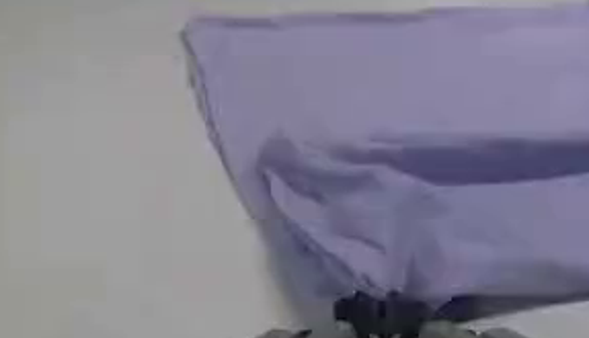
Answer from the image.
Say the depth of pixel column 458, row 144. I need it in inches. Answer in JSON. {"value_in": 12.4}
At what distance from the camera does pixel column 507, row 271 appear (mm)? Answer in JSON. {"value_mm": 245}
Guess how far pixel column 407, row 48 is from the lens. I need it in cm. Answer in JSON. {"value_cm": 45.1}
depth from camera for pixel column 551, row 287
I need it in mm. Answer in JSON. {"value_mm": 241}
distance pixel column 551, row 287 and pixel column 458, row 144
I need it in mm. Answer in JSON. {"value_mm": 93}
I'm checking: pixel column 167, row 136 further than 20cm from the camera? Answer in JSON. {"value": true}
